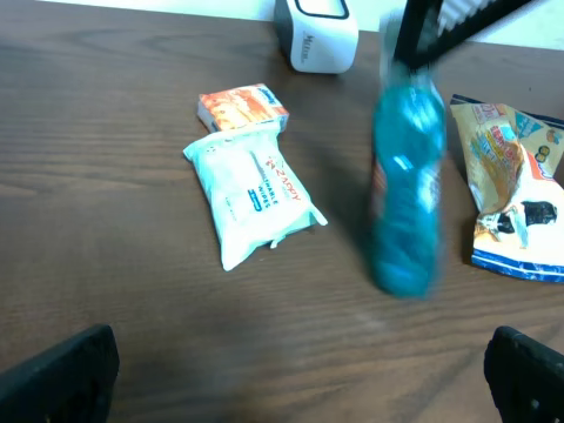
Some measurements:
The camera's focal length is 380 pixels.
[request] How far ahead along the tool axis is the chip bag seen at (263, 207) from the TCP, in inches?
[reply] 7
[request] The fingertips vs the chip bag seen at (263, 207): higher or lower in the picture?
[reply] lower
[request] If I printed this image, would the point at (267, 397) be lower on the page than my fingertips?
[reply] yes
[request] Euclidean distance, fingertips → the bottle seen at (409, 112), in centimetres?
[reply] 16
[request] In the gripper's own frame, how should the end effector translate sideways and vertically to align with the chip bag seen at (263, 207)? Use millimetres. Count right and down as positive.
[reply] [-25, 49]
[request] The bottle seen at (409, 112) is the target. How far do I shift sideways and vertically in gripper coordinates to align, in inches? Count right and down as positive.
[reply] [2, -1]
